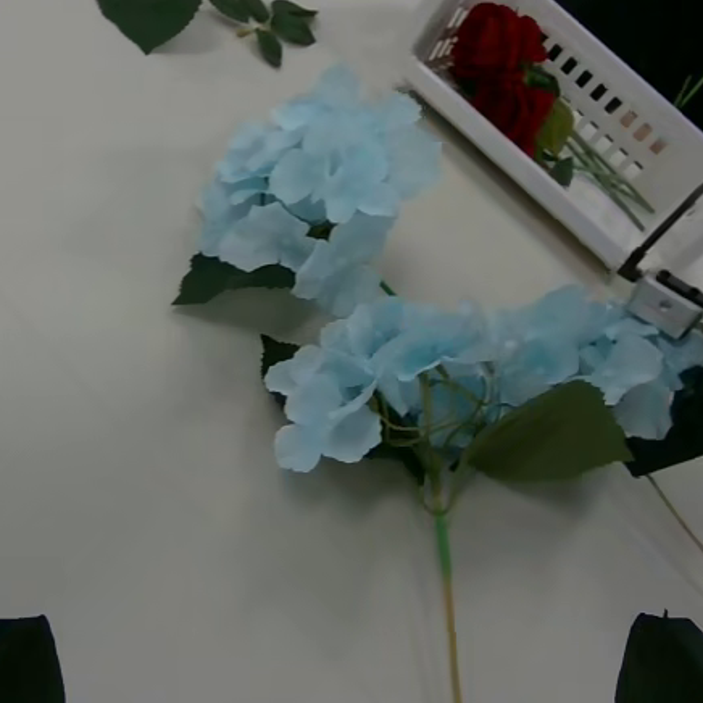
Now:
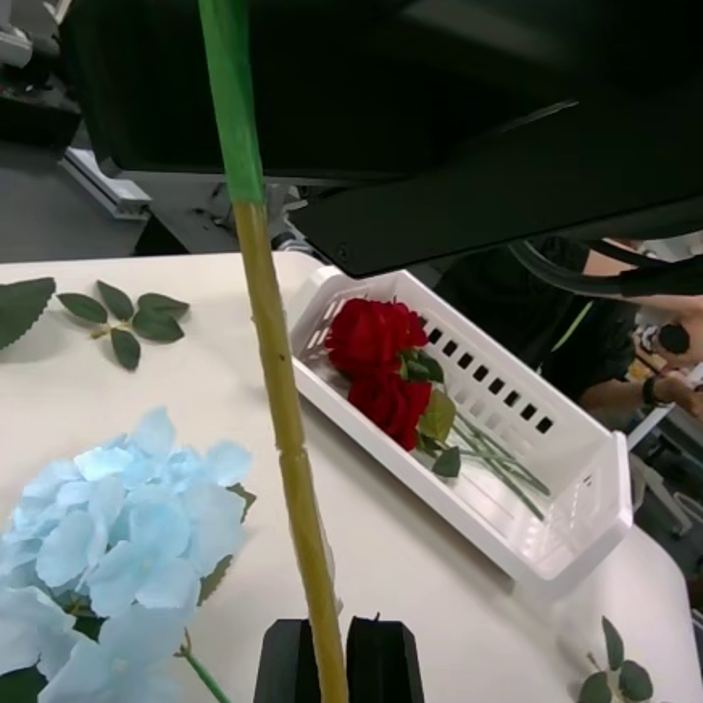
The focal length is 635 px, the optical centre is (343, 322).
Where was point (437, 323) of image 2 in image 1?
[558, 38]
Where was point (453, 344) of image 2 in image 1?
[573, 61]
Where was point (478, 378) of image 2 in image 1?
[595, 97]
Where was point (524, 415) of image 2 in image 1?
[638, 136]
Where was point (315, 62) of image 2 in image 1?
out of view
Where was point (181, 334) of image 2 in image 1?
[313, 39]
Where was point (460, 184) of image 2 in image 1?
moved
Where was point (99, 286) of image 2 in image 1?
out of view
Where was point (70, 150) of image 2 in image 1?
out of view
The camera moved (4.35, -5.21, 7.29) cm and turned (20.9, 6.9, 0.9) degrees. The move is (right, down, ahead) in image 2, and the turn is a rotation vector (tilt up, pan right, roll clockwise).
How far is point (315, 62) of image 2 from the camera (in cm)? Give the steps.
In image 1: out of view, so can't triangulate
Estimated depth ≈ 9.2 cm
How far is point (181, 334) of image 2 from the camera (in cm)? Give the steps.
In image 1: (313, 39)
Lens distortion: small
With the camera's turn undone = (313, 39) rotated by (-20.9, -6.9, -0.9) degrees = (238, 287)
Parallax in x = 238 − 181 = 57 px
Pixels from centre = 238 − 343 = -105 px
Depth = (focal length × move right − pixels from centre × move ahead) ÷ parallax = (635 × 4.35 − (-105) × 7.29) ÷ 57 = (2762.25 − (-765.45)) ÷ 57 = 3527.7 ÷ 57 = 61.9 cm
